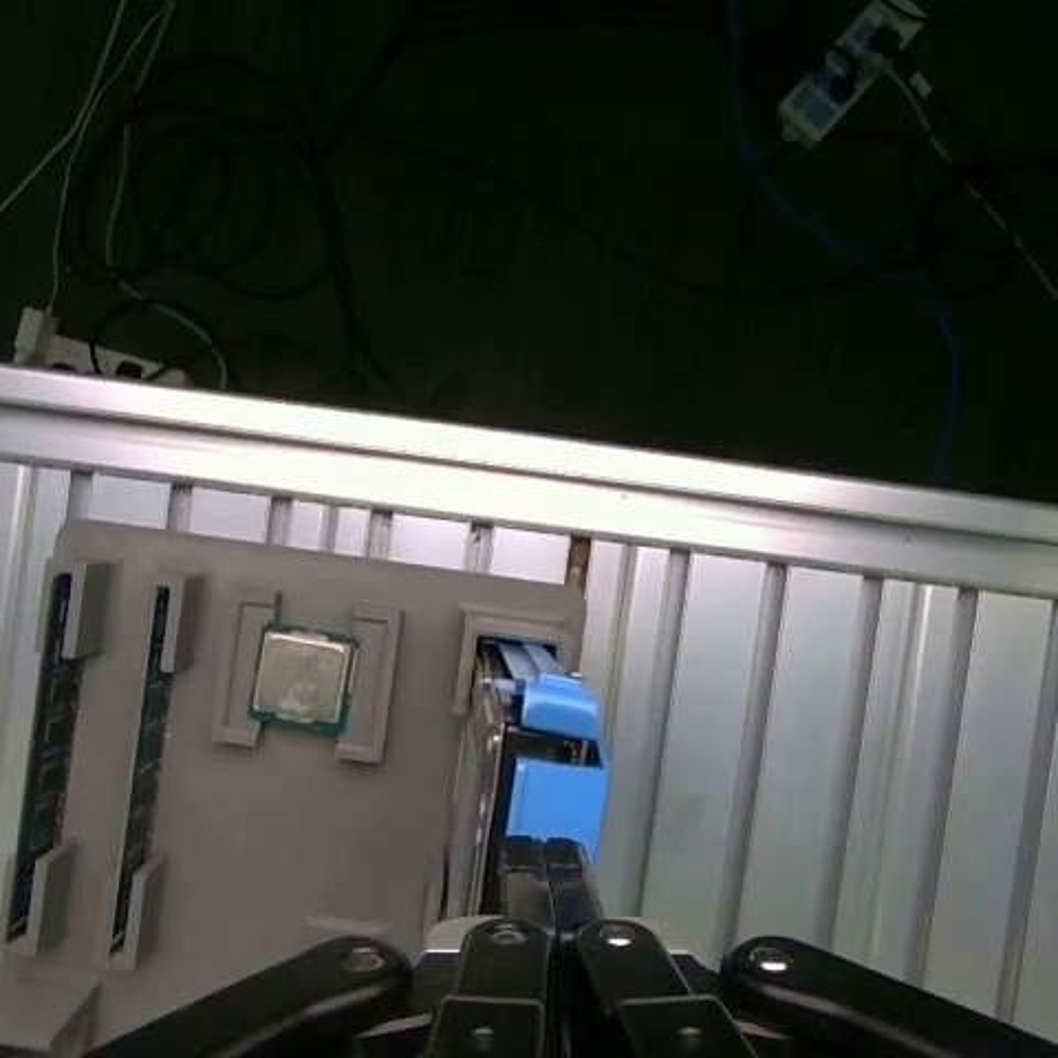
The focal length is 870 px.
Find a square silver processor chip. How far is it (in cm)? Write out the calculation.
Pixel: (305, 666)
Endpoints: (296, 723), (310, 634)
Size in pixels = sqrt((310 - 296)^2 + (723 - 634)^2) = 90 px
Real size: about 3.4 cm
Distance = focal length * real size / size in pixels = 870 * 3.4 / 90 = 32.9 cm
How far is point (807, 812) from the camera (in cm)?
35.0
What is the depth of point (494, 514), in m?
0.345
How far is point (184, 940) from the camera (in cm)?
33.4
